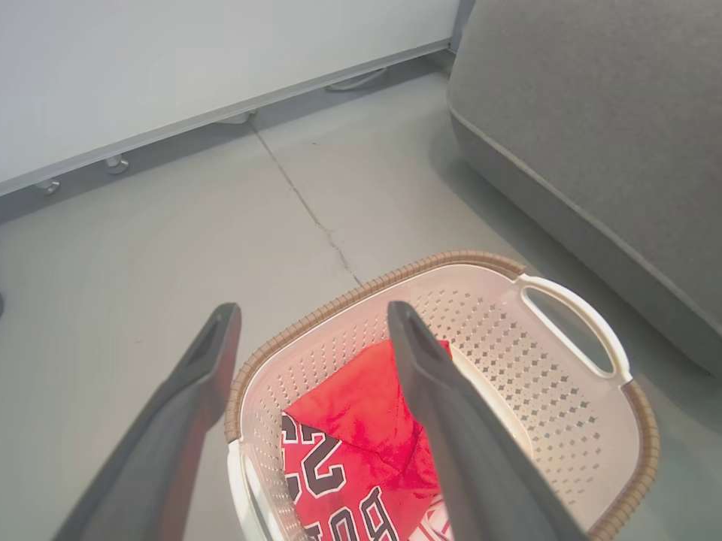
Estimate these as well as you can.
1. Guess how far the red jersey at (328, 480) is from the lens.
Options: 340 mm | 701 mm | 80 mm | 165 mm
340 mm
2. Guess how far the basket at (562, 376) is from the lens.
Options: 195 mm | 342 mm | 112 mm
342 mm
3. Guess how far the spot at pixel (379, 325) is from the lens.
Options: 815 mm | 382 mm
382 mm
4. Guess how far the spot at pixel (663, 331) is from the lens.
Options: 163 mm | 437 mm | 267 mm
437 mm
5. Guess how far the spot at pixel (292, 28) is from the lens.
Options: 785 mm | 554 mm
554 mm
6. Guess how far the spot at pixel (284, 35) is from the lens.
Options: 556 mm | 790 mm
556 mm
